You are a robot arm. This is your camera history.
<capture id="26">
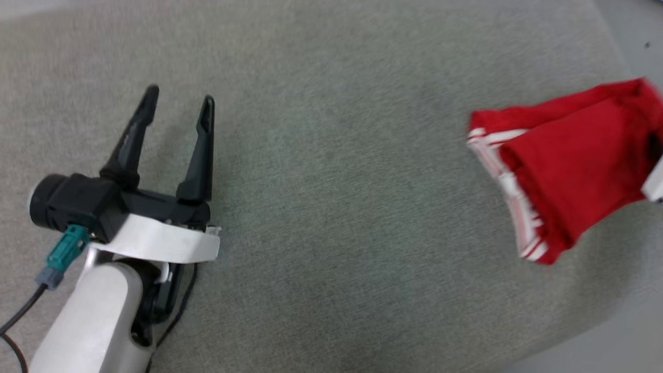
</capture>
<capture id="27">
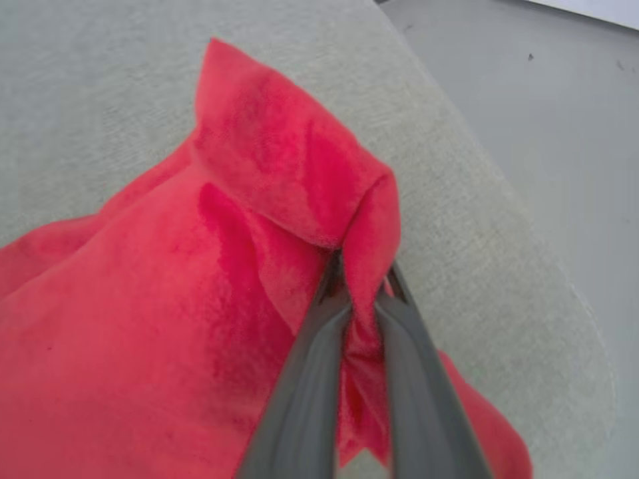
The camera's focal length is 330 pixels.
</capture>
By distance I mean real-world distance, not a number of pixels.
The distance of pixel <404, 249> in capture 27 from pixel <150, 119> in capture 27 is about 15.0 centimetres.
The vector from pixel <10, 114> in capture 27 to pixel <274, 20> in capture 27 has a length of 15.7 centimetres.
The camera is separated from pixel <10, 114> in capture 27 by 18.6 centimetres.
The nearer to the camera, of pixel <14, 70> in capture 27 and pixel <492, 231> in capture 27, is pixel <492, 231> in capture 27.
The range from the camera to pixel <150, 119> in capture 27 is 18.0 centimetres.
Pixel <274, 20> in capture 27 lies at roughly 20.1 centimetres from the camera.
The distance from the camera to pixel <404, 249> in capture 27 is 15.8 centimetres.
